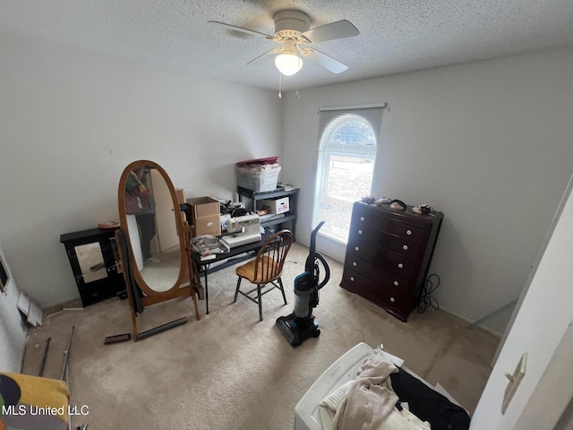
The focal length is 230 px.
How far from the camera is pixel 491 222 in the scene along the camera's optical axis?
190 cm

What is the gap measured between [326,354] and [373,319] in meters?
0.64

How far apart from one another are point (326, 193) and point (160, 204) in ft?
6.65

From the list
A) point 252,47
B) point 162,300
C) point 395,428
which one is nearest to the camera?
point 395,428

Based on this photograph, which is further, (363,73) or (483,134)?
(363,73)

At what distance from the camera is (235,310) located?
2211mm

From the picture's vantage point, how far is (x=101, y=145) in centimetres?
206

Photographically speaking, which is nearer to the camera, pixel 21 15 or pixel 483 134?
pixel 21 15

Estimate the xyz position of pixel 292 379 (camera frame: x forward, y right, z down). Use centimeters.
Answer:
(160, 4, 116)

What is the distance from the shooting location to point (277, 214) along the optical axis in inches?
129

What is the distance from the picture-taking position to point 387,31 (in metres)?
1.38

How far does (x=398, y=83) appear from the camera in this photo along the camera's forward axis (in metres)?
2.21

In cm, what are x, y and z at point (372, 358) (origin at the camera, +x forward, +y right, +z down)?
(127, 49, 81)

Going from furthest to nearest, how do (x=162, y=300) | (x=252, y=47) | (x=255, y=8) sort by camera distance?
(x=162, y=300) → (x=252, y=47) → (x=255, y=8)

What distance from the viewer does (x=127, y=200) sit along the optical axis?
6.05ft

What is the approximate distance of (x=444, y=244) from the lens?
2.16 meters

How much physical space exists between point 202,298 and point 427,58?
295cm

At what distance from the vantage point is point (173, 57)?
1963mm

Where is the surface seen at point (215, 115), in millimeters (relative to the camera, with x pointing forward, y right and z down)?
(2689, -846, -1187)

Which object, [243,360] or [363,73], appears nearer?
[243,360]

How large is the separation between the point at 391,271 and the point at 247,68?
2401mm

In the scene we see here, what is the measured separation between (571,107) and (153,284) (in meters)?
3.40

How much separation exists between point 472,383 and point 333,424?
133 centimetres
